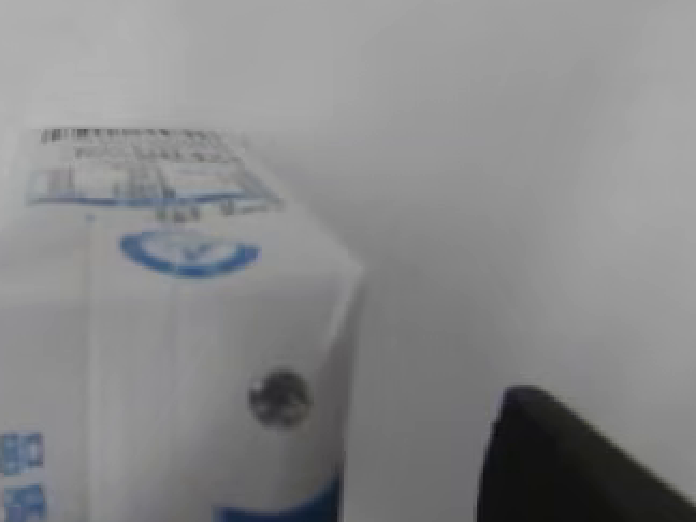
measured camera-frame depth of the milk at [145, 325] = 95 mm
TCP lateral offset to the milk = left 6 mm
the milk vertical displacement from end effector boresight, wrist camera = up 29 mm
